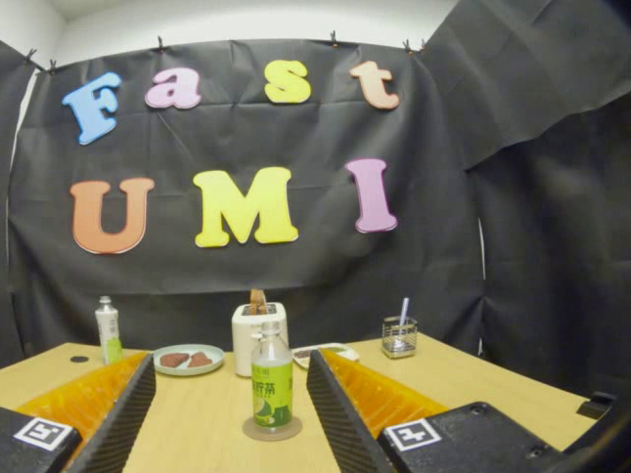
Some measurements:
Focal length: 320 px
Point column 80, row 97 is further than point column 204, row 430 by how much?
[A] 50.3 centimetres
[B] 28.7 centimetres

[A] 50.3 centimetres

Which is at less depth: point column 458, row 334 or point column 21, row 255?
[A] point column 458, row 334
[B] point column 21, row 255

[B] point column 21, row 255

What's the depth to point column 368, row 17?
[A] 130.6 centimetres
[B] 227.1 centimetres

[A] 130.6 centimetres

Point column 19, row 58 closer than 44 centimetres to the lens?
[A] Yes
[B] No

[B] No

Give the depth of point column 218, row 285 relative to the camera.
[A] 53.2 centimetres
[B] 92.2 centimetres
[C] 159.5 centimetres

[B] 92.2 centimetres

What is the direct line distance between point column 218, row 285 and point column 19, row 58?
[A] 231.8 centimetres
[B] 143.5 centimetres

[B] 143.5 centimetres

